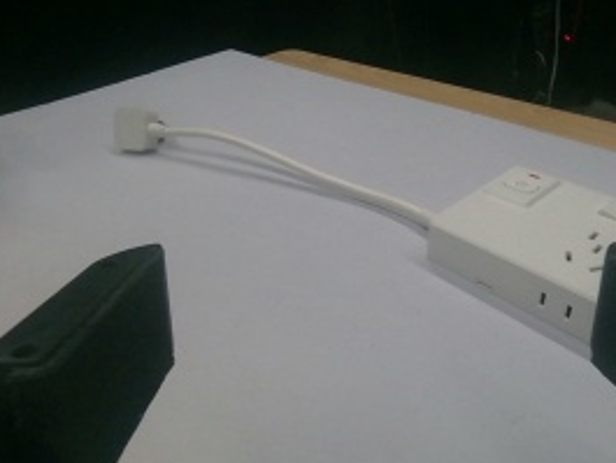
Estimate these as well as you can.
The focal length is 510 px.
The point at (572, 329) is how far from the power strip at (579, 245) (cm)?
4.2

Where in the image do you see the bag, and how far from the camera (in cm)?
not in this picture

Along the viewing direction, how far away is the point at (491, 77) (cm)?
171.7

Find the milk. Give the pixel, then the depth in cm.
not found

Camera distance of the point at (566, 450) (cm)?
17.9

